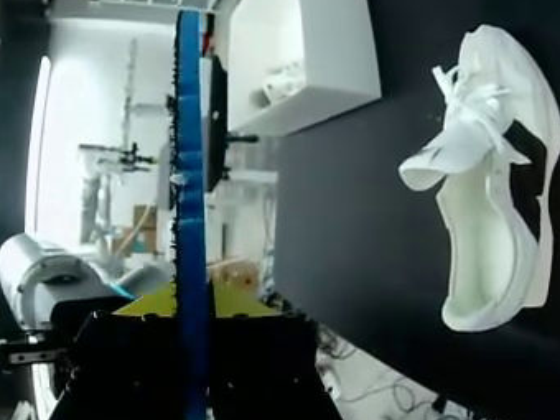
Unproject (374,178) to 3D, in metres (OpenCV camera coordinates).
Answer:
(0.153, -0.045, 0.545)

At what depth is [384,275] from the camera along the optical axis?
514mm

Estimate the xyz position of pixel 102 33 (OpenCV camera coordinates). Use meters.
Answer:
(-2.531, -2.579, 4.153)

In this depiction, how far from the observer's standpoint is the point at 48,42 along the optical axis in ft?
12.446

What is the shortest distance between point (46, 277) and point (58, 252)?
38 millimetres

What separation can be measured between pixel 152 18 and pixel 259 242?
3748 millimetres

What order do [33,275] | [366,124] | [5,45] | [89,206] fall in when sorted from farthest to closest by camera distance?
[5,45] → [89,206] → [366,124] → [33,275]

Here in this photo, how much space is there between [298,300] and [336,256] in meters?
0.180

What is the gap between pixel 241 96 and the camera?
29.75 inches

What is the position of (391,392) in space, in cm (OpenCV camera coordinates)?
(56.1, 85.7, 142.6)

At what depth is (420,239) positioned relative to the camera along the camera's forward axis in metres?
0.451

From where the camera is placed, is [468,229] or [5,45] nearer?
[468,229]

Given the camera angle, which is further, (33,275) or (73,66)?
(73,66)

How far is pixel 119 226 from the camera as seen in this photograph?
416.0 centimetres

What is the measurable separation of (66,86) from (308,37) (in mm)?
4880

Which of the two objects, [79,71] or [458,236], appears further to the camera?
[79,71]

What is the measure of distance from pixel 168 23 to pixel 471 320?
538.1 cm

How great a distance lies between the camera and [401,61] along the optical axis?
0.466 m

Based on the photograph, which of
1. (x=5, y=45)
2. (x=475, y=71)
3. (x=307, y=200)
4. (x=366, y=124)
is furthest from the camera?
(x=5, y=45)

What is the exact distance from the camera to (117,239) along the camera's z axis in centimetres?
399.5

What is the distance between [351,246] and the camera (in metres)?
0.599

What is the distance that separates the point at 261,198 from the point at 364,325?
8.531ft

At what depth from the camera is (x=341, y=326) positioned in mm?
608
